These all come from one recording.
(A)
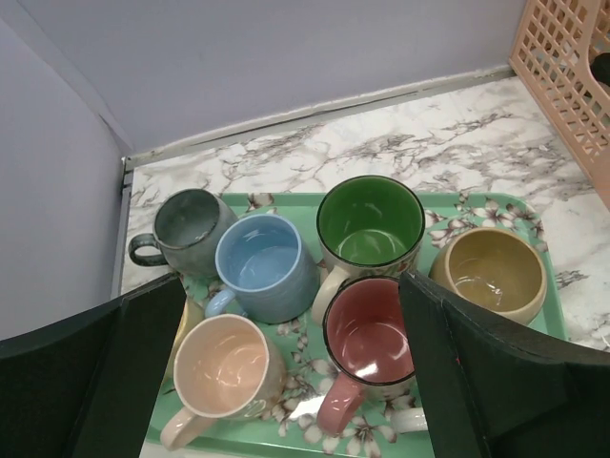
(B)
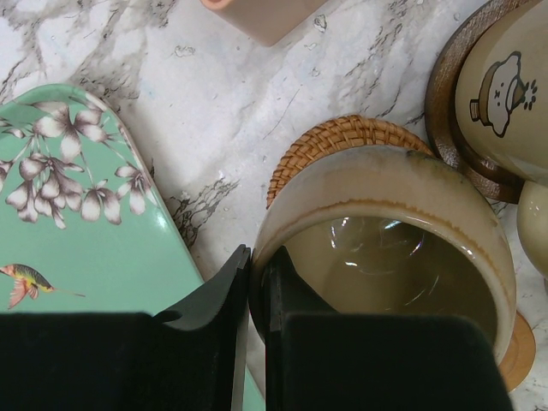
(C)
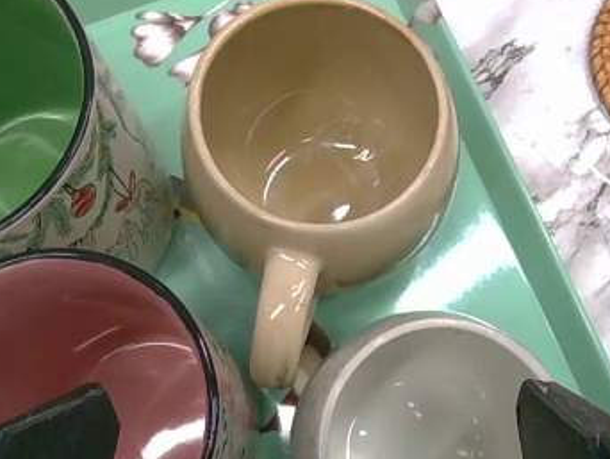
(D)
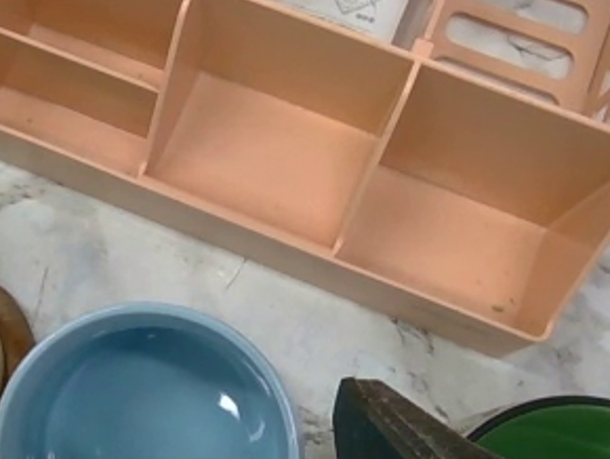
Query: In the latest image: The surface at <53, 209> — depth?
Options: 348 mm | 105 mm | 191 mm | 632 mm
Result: 348 mm
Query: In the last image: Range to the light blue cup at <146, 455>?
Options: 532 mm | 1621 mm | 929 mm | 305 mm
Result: 305 mm
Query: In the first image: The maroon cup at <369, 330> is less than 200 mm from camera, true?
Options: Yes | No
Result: No
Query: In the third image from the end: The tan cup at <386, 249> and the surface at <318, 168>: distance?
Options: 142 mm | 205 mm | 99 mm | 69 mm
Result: 69 mm
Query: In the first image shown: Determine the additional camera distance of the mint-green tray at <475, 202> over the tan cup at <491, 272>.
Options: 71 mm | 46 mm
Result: 71 mm
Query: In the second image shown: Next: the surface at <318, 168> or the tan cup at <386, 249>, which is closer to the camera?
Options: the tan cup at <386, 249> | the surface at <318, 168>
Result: the surface at <318, 168>
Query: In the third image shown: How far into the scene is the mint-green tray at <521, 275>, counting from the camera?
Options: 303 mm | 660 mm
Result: 303 mm
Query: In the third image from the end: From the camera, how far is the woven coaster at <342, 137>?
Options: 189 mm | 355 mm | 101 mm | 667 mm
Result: 189 mm
